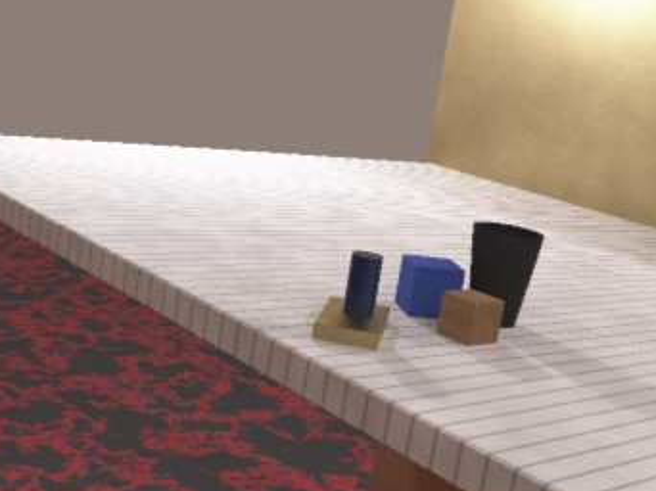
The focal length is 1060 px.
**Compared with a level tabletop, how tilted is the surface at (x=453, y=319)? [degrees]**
90

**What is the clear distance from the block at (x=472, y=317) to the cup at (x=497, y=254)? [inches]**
1.0

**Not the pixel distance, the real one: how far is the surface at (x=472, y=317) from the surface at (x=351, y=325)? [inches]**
3.8

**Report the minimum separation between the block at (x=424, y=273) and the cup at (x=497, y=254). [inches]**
0.4

